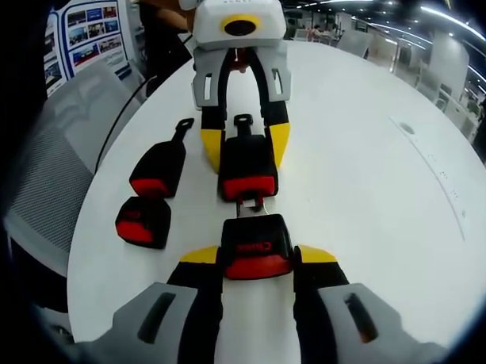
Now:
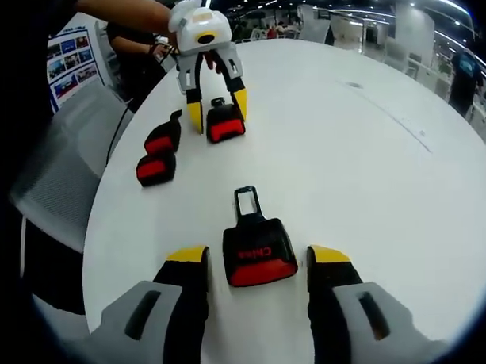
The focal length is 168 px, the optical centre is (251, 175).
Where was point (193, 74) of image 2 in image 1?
[216, 82]
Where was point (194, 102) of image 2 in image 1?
[212, 129]
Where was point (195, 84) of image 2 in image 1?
[217, 99]
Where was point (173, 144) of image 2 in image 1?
[168, 186]
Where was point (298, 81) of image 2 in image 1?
[350, 109]
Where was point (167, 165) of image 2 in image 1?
[158, 231]
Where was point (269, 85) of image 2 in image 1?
[315, 106]
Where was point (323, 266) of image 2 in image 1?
on the gripper
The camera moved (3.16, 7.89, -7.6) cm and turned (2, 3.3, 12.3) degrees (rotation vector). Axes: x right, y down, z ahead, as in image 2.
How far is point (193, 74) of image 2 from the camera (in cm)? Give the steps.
Same point in image 1: (216, 82)
Lens distortion: too large to triangulate
Depth ≈ 21.2 cm
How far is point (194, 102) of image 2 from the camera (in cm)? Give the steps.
Same point in image 1: (212, 129)
Lens distortion: too large to triangulate
Depth ≈ 22.5 cm
